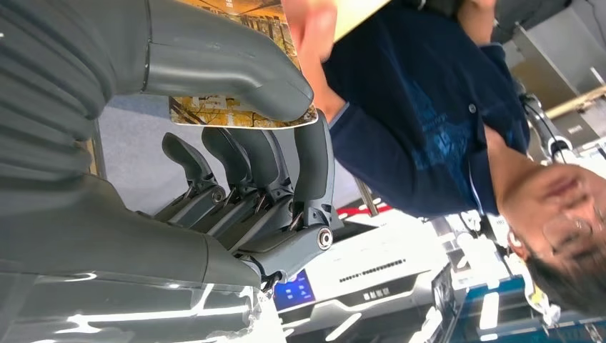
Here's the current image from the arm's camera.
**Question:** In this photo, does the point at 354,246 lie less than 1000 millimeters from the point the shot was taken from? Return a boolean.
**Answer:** False

